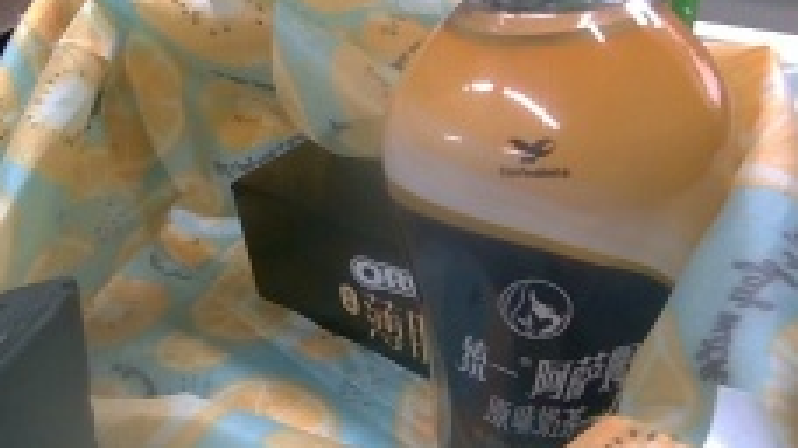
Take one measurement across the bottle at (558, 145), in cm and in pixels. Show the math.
Real size ~ 5.5 cm
Opposite edges: (386, 180), (730, 112)
Size in pixels = sqrt((730 - 386)**2 + (180 - 112)**2) = 351 px
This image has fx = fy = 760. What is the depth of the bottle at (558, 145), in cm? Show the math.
Distance = focal length * real size / size in pixels = 760 * 5.5 / 351 = 11.9 cm
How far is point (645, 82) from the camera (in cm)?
11.1
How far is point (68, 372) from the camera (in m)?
0.08
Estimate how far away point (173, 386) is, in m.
0.27
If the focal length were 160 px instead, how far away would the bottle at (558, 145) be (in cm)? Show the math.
Distance = focal length * real size / size in pixels = 160 * 5.5 / 351 = 2.5 cm
